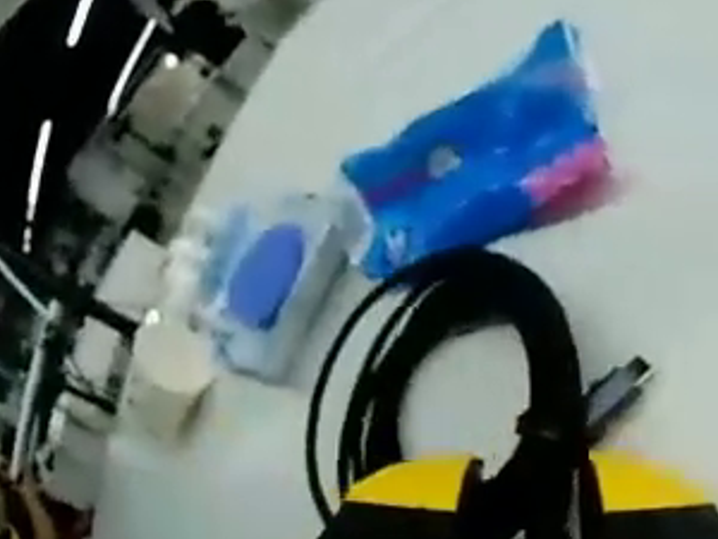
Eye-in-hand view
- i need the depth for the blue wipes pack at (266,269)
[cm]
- I'd say 35.0 cm.
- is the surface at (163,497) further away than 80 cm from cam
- No.
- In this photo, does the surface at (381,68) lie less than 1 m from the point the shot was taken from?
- Yes.
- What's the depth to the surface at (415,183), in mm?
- Maybe 236 mm.
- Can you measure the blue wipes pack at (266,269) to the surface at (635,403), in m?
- Roughly 0.272 m.
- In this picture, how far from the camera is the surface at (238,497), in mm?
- It's roughly 273 mm from the lens.
